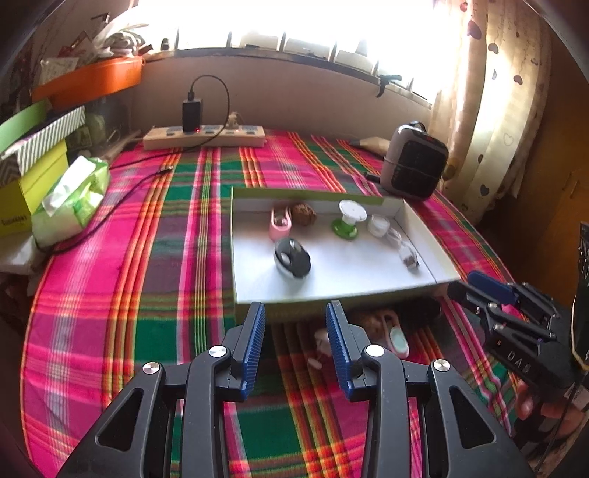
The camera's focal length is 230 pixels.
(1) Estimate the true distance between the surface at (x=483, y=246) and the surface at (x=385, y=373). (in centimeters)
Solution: about 46.6 centimeters
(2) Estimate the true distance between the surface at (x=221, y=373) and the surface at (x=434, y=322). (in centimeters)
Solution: about 22.5 centimeters
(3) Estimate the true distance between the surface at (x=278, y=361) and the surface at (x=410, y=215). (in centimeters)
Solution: about 25.7 centimeters
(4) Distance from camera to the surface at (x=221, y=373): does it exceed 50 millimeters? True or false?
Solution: true
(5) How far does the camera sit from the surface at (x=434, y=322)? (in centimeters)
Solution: about 20.2 centimeters
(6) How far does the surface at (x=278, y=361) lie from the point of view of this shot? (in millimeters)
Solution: about 154 millimeters
